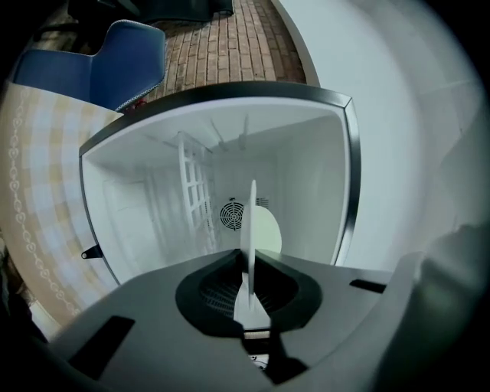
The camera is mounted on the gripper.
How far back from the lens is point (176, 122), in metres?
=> Roughly 0.105 metres.
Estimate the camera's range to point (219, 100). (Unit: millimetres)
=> Roughly 90 millimetres.
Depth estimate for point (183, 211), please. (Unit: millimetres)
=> Roughly 313 millimetres.
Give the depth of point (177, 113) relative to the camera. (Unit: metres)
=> Roughly 0.093 metres.
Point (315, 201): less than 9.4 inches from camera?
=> Yes.
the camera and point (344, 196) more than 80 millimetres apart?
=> Yes.
